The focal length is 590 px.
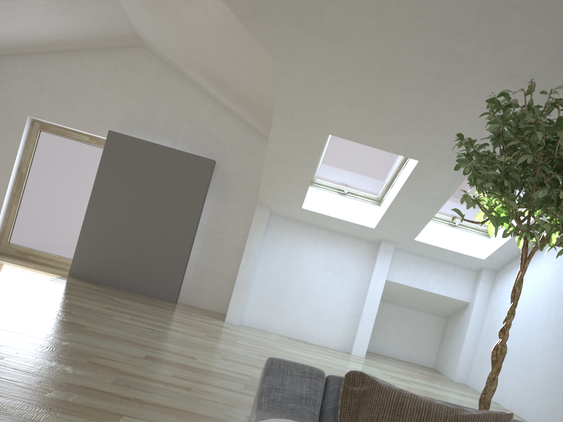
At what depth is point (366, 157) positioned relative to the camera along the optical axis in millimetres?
7327

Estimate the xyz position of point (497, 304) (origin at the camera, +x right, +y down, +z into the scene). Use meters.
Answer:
(3.04, 1.31, 7.97)

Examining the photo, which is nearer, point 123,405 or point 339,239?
point 123,405

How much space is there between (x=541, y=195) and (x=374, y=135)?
13.8 feet

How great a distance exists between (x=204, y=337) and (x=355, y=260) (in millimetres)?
2937

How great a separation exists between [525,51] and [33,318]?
4.63m

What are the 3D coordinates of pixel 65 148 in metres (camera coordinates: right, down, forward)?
(-3.34, -0.96, 9.54)

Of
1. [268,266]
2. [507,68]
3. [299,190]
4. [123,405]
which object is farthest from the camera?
[268,266]

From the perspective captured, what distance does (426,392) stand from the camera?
6.46 meters

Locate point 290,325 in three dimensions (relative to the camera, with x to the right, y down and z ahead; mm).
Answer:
(131, 1649, 8346)

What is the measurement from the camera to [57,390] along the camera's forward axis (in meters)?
3.24

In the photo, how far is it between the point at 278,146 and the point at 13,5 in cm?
386

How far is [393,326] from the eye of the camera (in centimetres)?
922

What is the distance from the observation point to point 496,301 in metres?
8.02

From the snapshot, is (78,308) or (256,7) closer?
(256,7)

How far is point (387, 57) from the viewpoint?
5.22 metres

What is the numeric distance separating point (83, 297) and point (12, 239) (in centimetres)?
301

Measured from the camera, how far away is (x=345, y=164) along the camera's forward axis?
759 centimetres

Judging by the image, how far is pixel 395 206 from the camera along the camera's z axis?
7.43 metres

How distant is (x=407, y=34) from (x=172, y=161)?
494 cm

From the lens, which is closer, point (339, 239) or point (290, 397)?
point (290, 397)

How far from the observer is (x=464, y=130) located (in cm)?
580

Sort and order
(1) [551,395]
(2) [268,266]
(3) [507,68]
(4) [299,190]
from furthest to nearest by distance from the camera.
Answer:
1. (2) [268,266]
2. (4) [299,190]
3. (1) [551,395]
4. (3) [507,68]
